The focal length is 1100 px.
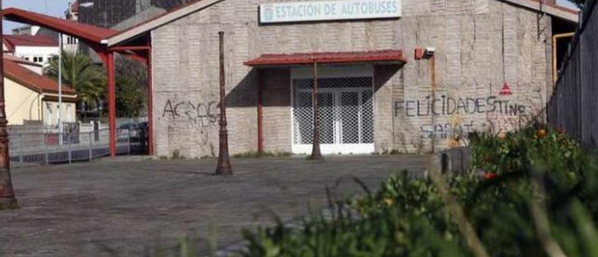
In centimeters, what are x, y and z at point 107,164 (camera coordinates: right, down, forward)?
(-590, 112, 3381)

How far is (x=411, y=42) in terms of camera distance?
34.3 metres

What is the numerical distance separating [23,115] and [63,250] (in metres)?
65.7

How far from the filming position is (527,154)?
8.41 m

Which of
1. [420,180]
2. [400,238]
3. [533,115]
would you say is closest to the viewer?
[400,238]

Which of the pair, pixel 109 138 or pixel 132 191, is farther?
pixel 109 138

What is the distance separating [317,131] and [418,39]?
4430mm

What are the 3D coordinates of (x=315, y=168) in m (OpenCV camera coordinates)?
(0.40, 0.95, 26.11)

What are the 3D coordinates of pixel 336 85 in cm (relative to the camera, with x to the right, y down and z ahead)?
(121, -140, 3586)

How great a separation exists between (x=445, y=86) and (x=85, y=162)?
1200cm

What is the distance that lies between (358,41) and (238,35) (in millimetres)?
4056

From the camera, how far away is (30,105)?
73565 mm

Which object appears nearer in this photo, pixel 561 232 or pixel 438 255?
pixel 561 232

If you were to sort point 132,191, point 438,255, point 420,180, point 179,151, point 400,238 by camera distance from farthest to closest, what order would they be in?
point 179,151, point 132,191, point 420,180, point 400,238, point 438,255

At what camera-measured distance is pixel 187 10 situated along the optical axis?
119 feet

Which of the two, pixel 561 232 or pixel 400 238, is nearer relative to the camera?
pixel 561 232

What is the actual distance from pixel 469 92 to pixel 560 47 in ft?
12.0

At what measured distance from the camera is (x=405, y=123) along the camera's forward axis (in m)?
34.5

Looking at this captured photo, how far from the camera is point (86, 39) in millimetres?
37901

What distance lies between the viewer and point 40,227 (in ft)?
42.2

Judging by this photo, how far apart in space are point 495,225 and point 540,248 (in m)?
0.58

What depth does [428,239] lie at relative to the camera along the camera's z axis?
9.03ft

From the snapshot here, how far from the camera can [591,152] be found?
8315 millimetres
